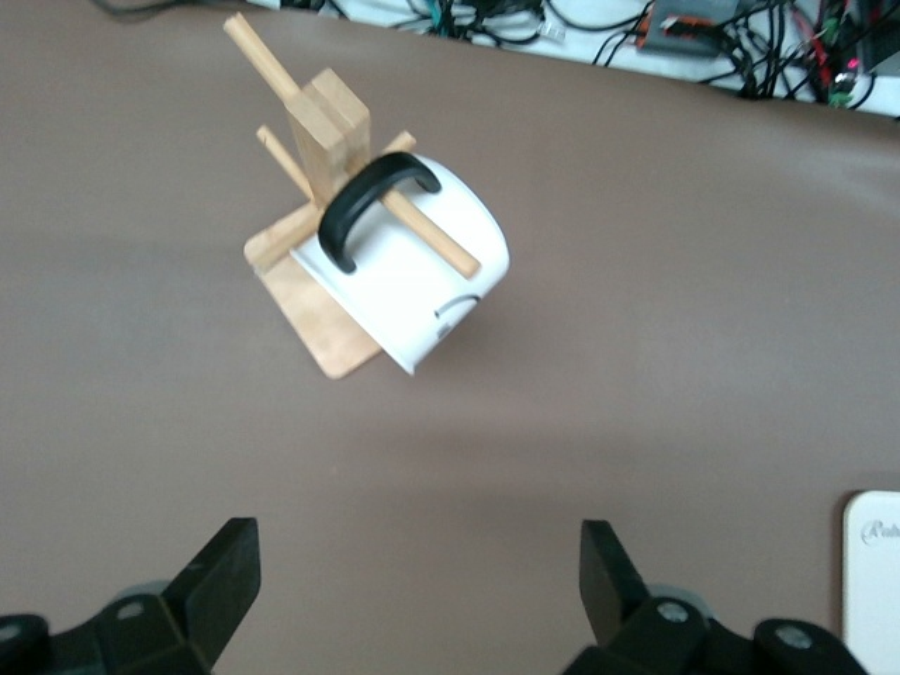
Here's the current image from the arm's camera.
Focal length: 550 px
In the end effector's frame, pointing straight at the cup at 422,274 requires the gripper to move up.
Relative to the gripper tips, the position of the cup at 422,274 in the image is higher.
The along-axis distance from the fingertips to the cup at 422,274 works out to 11.4cm.
